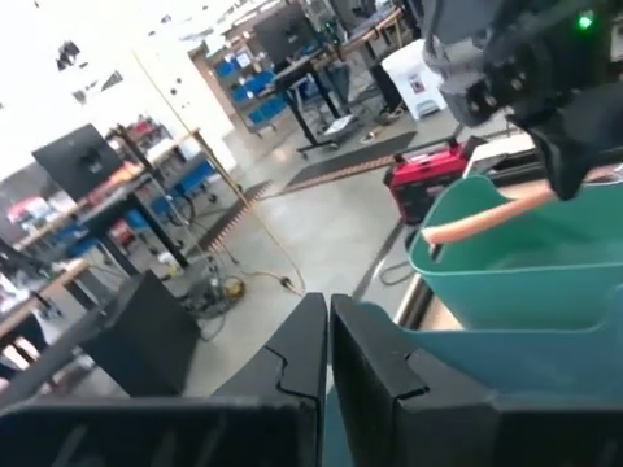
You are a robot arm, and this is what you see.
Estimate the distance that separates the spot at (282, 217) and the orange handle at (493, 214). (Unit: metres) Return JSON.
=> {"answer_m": 3.42}
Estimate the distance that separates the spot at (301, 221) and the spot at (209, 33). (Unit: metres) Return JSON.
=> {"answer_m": 3.54}
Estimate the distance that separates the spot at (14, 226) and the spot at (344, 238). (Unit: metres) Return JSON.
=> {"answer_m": 3.11}
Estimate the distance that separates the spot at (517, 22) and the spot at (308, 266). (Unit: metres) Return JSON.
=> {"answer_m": 2.53}
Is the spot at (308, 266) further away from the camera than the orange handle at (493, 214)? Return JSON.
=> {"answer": true}
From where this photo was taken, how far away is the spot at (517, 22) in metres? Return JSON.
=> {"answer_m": 0.27}
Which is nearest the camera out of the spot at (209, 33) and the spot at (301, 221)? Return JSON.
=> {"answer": "spot at (301, 221)"}
